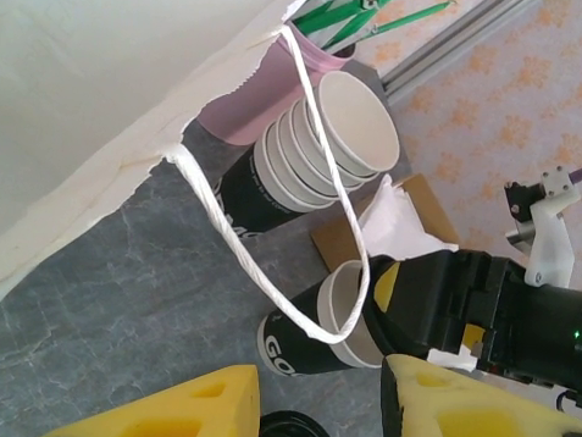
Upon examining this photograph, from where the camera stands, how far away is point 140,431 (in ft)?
0.236

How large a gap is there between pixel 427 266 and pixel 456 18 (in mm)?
635

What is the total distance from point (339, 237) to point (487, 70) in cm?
45.3

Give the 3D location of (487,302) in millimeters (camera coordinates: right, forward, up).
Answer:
(113, 269, -48)

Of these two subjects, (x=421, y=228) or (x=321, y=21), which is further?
(x=421, y=228)

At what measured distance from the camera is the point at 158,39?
0.263 meters

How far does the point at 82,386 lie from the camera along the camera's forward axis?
0.334 m

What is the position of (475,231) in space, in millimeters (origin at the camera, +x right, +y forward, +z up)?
(299, 762, -21)

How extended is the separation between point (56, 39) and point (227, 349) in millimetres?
268

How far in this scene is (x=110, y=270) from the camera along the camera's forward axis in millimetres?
379

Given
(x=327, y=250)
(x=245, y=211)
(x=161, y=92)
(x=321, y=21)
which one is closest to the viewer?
(x=161, y=92)

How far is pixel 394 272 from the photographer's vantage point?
32.1cm

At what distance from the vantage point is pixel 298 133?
35.6cm

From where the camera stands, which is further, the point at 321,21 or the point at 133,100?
the point at 321,21

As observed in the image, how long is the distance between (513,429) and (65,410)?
12.82 inches

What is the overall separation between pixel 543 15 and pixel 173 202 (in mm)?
636

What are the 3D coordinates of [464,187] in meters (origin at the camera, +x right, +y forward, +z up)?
(0.289, 0.783, 0.052)

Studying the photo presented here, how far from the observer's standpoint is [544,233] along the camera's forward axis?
282 mm

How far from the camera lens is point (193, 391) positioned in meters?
0.080

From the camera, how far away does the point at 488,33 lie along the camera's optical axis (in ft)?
2.516

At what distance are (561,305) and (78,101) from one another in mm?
321

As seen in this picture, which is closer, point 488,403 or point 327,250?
point 488,403

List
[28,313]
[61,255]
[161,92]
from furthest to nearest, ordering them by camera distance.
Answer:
[61,255] > [28,313] > [161,92]
